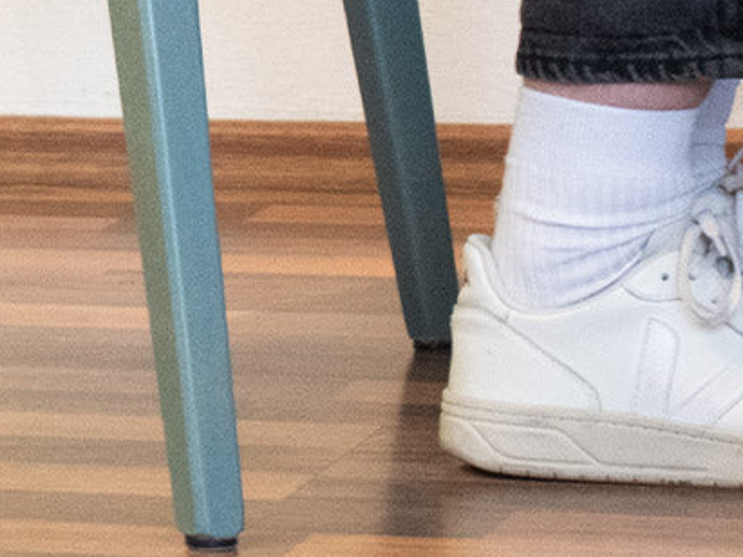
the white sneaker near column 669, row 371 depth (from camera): 190 centimeters
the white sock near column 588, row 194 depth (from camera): 189 centimeters
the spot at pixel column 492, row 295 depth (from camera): 192 centimeters
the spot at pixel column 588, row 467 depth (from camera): 192 centimeters
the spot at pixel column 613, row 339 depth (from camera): 190 centimeters
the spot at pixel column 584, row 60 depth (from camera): 183 centimeters
